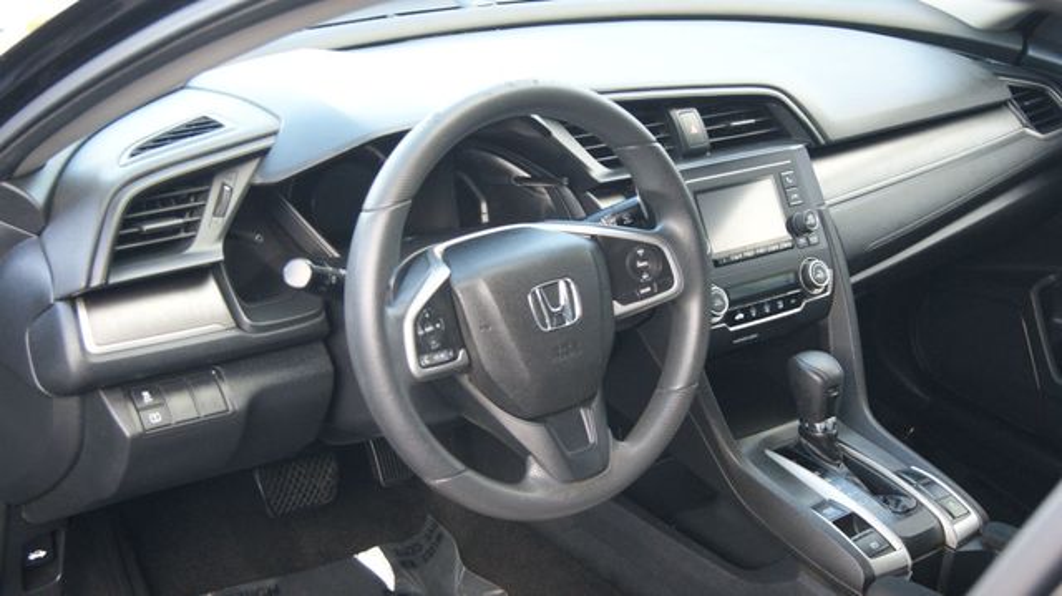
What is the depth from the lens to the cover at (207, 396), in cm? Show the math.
Opposite edges: (202, 372), (215, 415)
True span across the line of sight ≈ 3.7 cm
Span in the image = √((215 − 202)² + (415 − 372)²) = 45 px
Focal length ≈ 1260 px
Depth = focal length × true span / span in the image = 1260 × 3.7 / 45 = 103.6 cm
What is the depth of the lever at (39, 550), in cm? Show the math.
Opposite edges: (39, 535), (39, 567)
True span across the line of sight ≈ 2.9 cm
Span in the image = 567 − 535 = 32 px
Depth = focal length × true span / span in the image = 1260 × 2.9 / 32 = 114.2 cm
